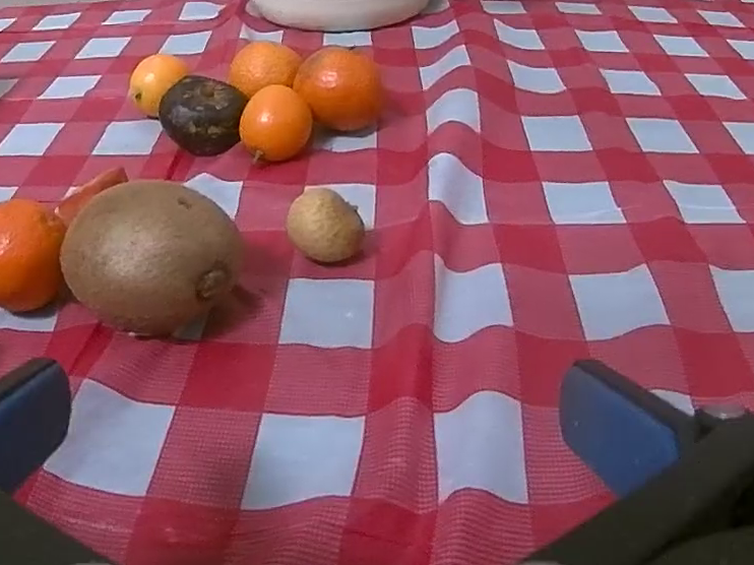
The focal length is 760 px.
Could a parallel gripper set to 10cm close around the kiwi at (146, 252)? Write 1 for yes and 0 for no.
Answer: 1
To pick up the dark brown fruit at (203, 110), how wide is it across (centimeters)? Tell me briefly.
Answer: The dark brown fruit at (203, 110) measures 3.8cm across.
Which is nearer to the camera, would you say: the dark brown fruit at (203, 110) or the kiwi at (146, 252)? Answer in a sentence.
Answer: Comparing the dark brown fruit at (203, 110) with the kiwi at (146, 252), the nearer to the camera is the kiwi.
